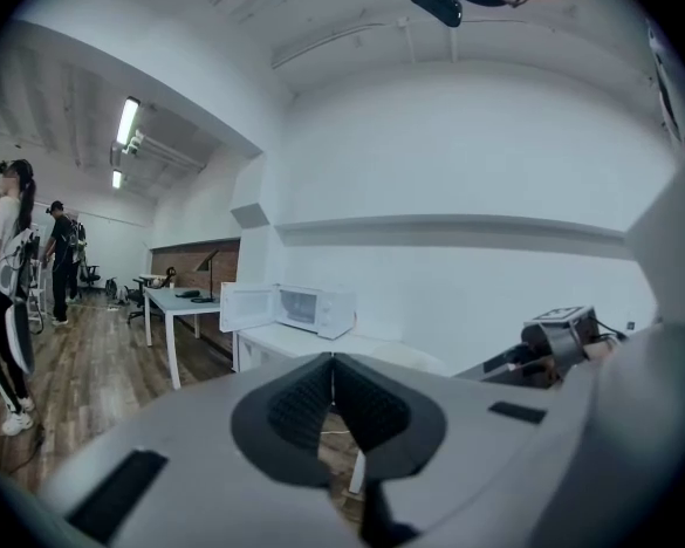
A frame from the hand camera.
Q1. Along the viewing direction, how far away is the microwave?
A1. 104.0 cm, roughly.

